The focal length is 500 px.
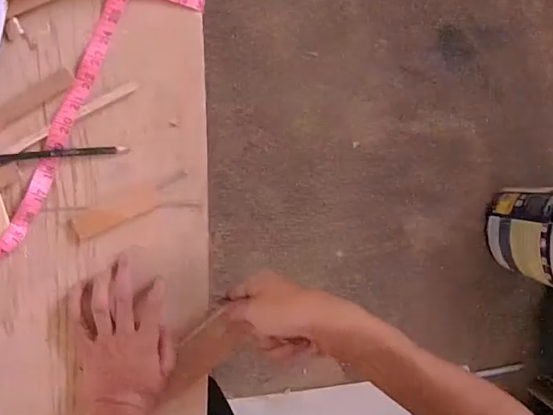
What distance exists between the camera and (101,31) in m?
0.446

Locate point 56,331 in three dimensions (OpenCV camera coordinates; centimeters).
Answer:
(-21.5, 12.1, 44.3)

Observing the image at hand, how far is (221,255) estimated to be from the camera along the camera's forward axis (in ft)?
3.967

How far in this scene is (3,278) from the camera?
1.404ft

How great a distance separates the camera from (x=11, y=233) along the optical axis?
0.419m

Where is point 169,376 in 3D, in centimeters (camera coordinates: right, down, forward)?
(-10.2, 16.6, 45.8)

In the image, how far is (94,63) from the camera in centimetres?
44.3

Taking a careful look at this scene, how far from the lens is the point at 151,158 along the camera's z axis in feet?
1.524

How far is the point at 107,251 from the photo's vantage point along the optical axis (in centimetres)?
45.5

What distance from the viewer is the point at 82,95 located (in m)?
0.443

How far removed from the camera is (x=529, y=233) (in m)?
1.191
